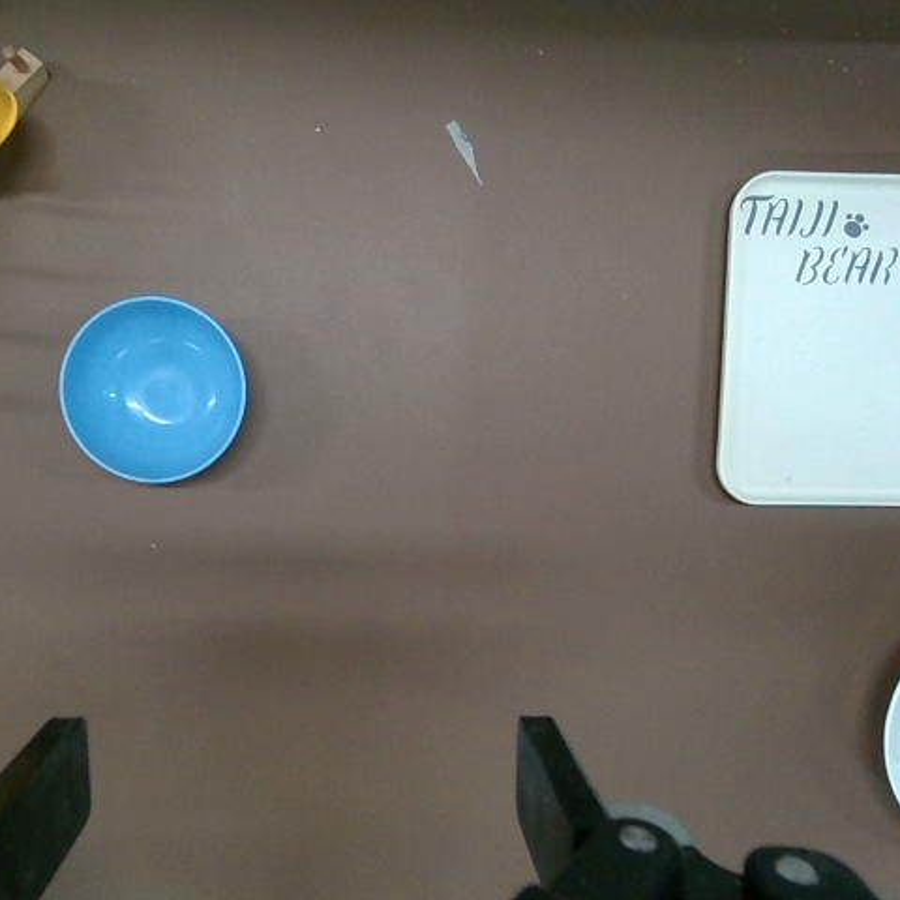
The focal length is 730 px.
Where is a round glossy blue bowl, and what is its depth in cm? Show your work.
Pixel: (150, 385)
Edge pixels: (152, 297), (152, 482)
Span in pixels = 482 − 297 = 185 px
Physical span ≈ 13.6 cm
Distance from the camera = focal length × physical span / span in pixels = 730 × 13.6 / 185 = 53.7 cm
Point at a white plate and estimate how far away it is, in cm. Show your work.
Pixel: (835, 291)
Edge pixels: (831, 504), (834, 176)
Span in pixels = √((834 − 831)² + (504 − 176)²) = 328 px
Physical span ≈ 26.4 cm
Distance from the camera = focal length × physical span / span in pixels = 730 × 26.4 / 328 = 58.8 cm
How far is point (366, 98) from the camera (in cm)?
56.3
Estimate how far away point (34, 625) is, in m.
0.59
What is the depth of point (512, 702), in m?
0.60
